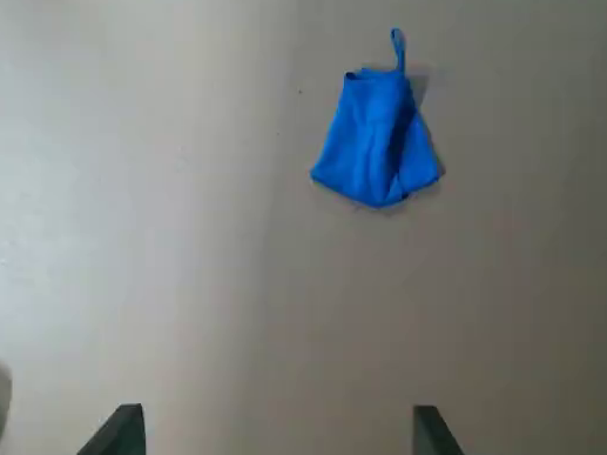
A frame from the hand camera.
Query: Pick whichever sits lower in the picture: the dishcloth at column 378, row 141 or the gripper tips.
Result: the gripper tips
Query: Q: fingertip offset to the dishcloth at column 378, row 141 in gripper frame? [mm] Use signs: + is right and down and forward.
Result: [92, -138, 402]
